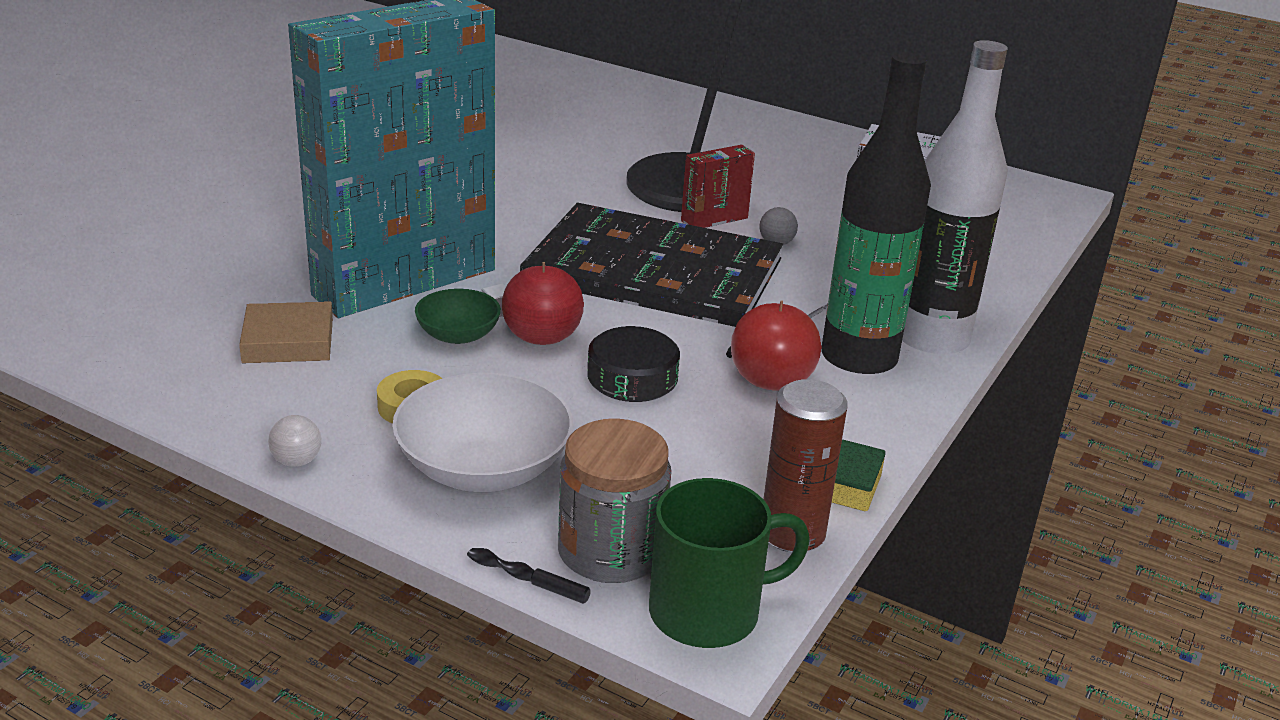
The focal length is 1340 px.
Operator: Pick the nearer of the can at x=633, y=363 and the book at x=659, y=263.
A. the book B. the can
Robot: B
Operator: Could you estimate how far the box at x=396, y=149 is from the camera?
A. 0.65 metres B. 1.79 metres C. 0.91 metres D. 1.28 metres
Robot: D
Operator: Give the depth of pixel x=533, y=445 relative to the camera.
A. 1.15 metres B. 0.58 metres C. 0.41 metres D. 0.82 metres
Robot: A
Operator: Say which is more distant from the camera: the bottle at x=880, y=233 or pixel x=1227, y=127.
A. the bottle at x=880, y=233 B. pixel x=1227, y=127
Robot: B
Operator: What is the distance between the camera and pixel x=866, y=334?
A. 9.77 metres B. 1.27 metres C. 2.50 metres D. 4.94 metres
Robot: B
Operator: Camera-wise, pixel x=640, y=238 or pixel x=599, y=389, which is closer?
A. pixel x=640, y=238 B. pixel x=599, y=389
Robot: B
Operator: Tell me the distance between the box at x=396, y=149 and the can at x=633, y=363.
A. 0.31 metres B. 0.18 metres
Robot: A
